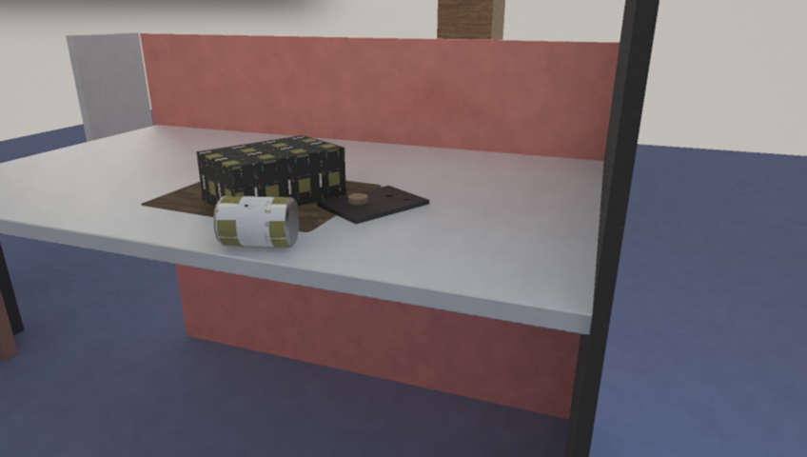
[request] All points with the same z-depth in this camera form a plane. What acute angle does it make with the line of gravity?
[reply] 21°
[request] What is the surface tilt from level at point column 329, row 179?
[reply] 90°
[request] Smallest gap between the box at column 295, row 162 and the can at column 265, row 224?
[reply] 6 cm
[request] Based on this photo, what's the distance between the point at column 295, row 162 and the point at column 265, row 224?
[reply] 22 cm
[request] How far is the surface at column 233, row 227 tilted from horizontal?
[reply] 83°
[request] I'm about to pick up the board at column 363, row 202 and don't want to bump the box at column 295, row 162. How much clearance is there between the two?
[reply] 2 cm
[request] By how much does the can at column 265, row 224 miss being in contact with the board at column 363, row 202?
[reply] 10 cm
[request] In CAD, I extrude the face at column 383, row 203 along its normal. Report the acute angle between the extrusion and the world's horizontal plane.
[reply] 90°
